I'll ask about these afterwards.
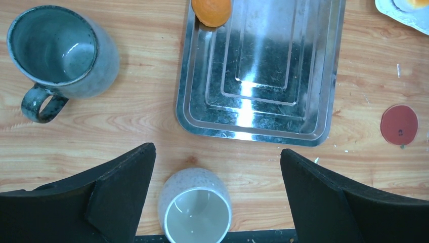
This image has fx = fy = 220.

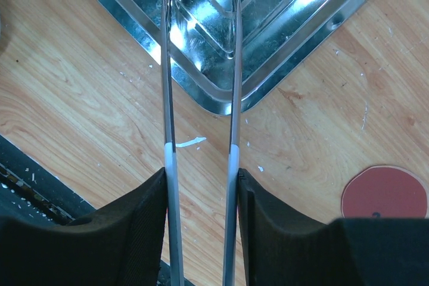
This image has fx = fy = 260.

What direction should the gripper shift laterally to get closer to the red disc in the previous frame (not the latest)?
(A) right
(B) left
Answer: A
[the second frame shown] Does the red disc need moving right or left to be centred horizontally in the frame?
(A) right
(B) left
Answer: B
